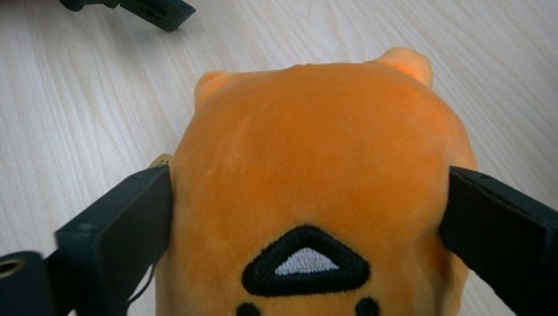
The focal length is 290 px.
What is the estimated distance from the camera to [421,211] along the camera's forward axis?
74 millimetres

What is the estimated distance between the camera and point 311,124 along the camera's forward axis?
7.4cm

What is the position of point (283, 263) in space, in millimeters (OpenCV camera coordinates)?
(1, 25, 67)

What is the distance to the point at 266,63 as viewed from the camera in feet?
0.679

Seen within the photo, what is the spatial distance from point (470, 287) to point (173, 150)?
203 millimetres

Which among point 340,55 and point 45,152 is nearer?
point 45,152

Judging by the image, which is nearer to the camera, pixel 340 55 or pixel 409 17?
pixel 340 55

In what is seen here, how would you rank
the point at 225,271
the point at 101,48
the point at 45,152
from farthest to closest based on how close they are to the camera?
the point at 101,48, the point at 45,152, the point at 225,271

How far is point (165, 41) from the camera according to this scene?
20.2 centimetres

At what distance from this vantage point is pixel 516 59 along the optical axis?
0.243 metres

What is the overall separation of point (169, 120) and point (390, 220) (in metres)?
0.155

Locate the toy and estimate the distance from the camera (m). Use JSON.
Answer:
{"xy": [316, 144], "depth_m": 0.073}

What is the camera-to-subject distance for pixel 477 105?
221 millimetres

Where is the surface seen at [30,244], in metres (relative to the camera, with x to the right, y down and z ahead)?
(-0.133, 0.046, 0.152)

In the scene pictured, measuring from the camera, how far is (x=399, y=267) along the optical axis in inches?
2.79

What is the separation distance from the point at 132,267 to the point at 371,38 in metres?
0.228

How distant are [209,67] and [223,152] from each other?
0.141 m

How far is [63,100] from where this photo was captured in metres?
0.179
